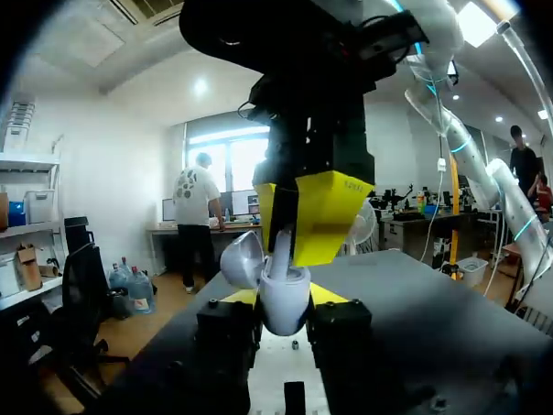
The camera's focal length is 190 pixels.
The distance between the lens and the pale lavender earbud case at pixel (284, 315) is 8.4 centimeters.
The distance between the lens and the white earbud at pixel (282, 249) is 9.2 centimeters.
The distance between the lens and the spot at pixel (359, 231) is 111.5 centimeters.
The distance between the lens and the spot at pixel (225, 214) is 257.1 centimeters.
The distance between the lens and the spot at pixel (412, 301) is 29.1 centimeters.
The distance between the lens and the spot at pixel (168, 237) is 274.9 centimeters.
